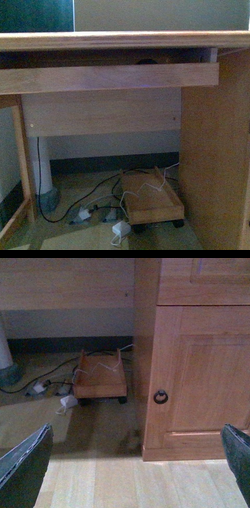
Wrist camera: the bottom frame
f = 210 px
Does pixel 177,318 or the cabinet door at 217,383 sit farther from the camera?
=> As for pixel 177,318 and the cabinet door at 217,383, the farther away is the cabinet door at 217,383.
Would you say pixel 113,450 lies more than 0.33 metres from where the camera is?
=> Yes
